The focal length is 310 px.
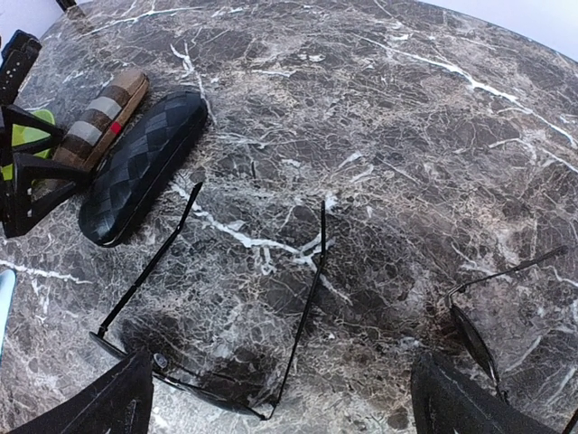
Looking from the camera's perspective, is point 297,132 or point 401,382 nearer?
point 401,382

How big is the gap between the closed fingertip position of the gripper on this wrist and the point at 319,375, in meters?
0.116

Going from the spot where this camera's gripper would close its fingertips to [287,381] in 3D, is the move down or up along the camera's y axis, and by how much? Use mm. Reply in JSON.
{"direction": "down", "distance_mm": 60}

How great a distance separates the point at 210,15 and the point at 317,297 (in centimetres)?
38.1

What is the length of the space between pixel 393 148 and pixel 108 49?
1.393 ft

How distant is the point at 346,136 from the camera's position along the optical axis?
0.255 metres

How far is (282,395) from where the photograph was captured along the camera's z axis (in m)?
0.190

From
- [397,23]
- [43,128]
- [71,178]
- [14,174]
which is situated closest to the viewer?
[14,174]

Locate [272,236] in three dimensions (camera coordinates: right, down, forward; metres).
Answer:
(-0.006, 0.014, 0.232)

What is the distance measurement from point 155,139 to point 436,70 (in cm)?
28.2

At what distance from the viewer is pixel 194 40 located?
1.106 feet

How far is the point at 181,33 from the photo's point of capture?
1.144ft

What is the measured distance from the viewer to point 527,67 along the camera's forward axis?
26.1 cm

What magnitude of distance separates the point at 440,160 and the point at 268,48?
0.711 ft

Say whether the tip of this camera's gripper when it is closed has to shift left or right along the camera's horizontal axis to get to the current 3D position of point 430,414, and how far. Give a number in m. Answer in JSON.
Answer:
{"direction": "right", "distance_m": 0.049}

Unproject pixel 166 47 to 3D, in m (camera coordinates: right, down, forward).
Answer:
(-0.148, -0.220, 0.342)

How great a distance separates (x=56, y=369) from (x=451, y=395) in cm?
31.0

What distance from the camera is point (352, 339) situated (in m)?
0.197

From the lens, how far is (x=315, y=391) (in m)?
0.188

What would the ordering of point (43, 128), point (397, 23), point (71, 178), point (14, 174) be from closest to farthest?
point (14, 174) < point (71, 178) < point (43, 128) < point (397, 23)

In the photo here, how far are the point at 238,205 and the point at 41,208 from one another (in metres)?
0.167

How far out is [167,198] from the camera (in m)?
0.257

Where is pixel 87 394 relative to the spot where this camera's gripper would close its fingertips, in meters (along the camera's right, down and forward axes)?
(-0.053, -0.004, -0.031)

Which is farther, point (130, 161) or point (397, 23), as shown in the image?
point (397, 23)

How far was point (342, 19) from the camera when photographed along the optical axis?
31.5cm

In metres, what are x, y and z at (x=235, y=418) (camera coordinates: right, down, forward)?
(-0.032, 0.142, 0.187)
